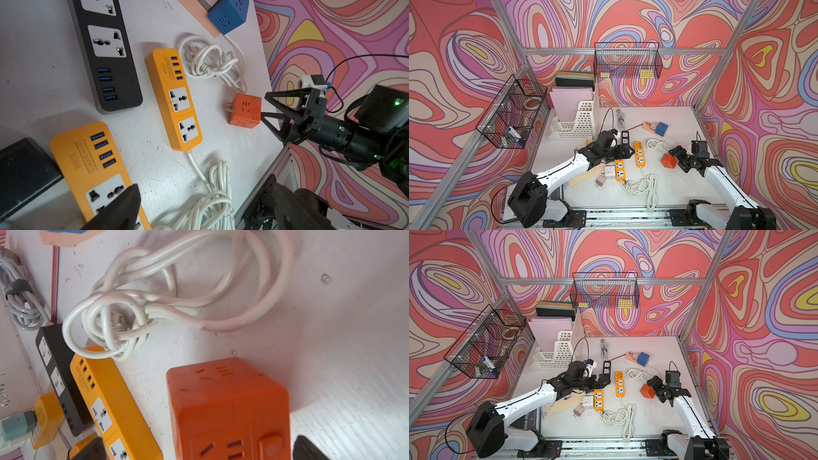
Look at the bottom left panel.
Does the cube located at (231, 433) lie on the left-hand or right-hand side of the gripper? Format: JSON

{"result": "right"}

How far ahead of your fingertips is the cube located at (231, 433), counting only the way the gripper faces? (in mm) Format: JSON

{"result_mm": 8}

